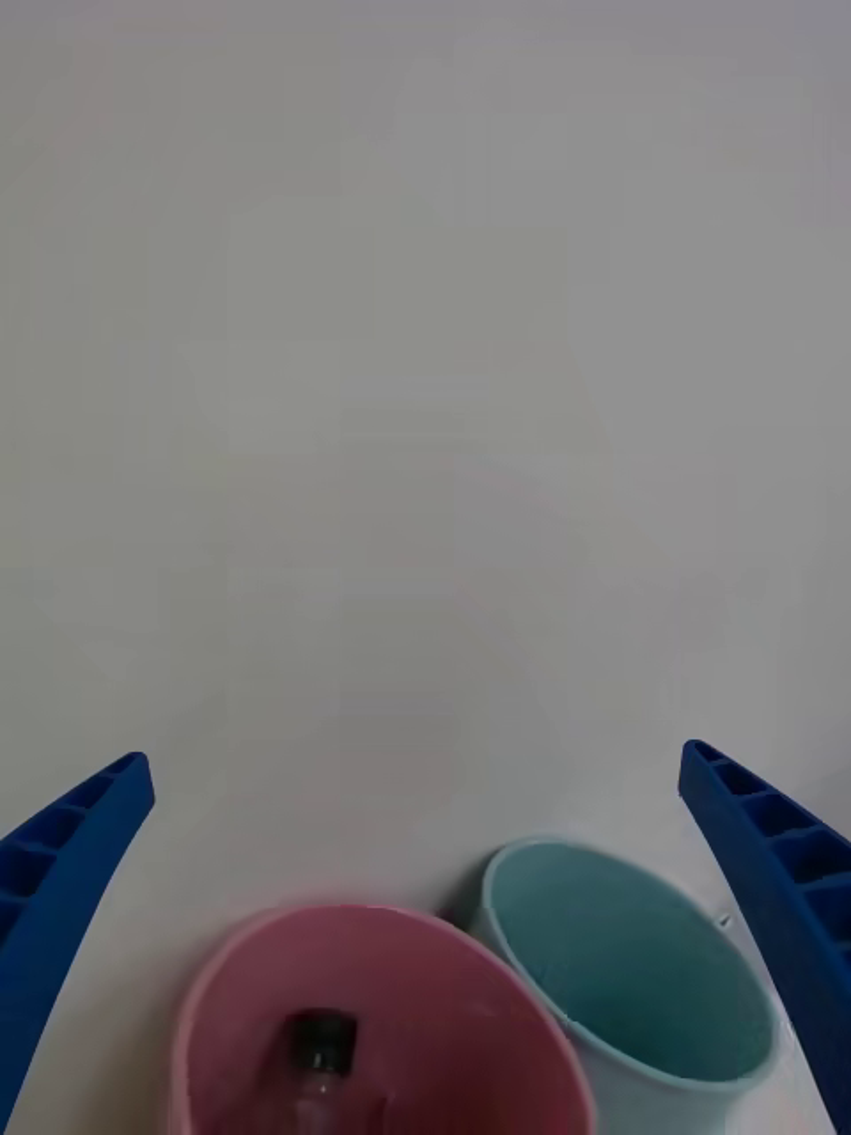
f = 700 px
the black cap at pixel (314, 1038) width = 30 mm
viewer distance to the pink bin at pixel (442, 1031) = 334 mm
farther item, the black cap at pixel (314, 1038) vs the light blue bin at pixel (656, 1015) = The light blue bin
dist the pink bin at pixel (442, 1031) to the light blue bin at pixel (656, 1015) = 163 mm
